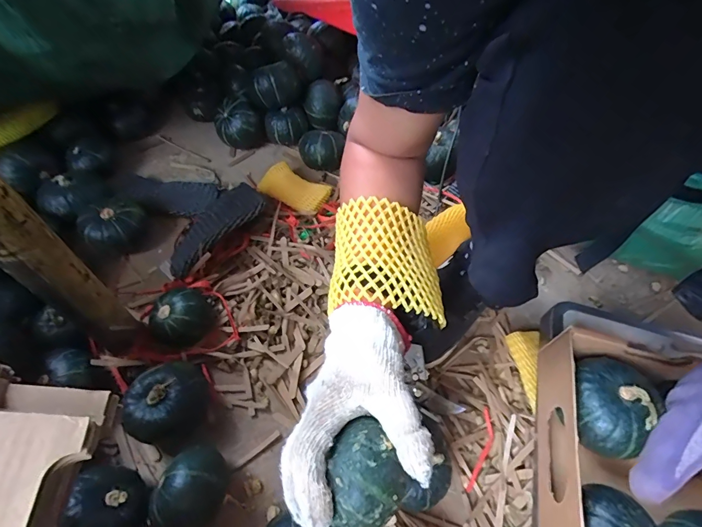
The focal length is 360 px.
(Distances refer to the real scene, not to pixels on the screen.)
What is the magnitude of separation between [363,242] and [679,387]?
24.9 cm

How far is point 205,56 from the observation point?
2.234 feet

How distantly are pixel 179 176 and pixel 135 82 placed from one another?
0.500 feet

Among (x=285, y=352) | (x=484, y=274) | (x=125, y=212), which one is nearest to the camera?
(x=484, y=274)

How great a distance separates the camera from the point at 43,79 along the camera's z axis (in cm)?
46.8

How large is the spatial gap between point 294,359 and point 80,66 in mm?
461

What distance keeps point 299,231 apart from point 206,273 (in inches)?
5.75

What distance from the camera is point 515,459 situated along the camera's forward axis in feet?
1.357

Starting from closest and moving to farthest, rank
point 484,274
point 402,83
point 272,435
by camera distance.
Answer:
point 402,83 < point 484,274 < point 272,435

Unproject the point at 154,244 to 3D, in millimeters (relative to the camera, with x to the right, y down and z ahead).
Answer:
(-297, -28, 550)

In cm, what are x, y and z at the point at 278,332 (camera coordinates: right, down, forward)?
(-9.6, 9.1, 48.0)

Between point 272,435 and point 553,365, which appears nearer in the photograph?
point 553,365

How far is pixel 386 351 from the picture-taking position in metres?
0.293

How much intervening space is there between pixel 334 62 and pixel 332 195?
12.12 inches

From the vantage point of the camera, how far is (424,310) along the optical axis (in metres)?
0.333

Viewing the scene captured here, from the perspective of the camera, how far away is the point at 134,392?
382mm

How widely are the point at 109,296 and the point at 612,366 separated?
1.691 ft

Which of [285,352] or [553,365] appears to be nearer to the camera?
[553,365]

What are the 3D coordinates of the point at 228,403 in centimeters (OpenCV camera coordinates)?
(-14.9, 17.0, 44.2)

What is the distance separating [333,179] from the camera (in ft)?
2.187

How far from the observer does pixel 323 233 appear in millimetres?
537

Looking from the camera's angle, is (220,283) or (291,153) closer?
(220,283)

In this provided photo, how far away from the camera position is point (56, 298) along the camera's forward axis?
1.162 feet
